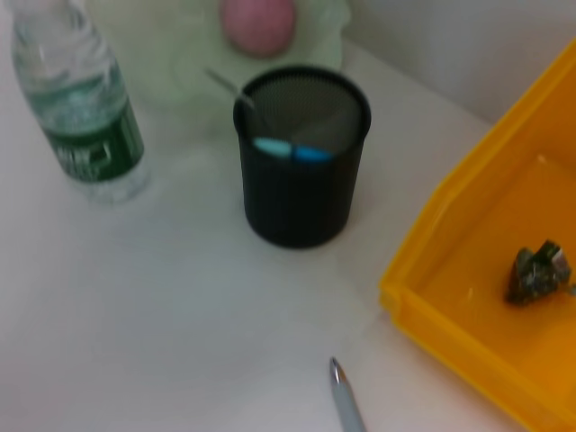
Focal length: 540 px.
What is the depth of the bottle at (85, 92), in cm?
32.1
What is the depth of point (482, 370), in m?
0.303
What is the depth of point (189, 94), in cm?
47.7
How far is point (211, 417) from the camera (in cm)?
32.7
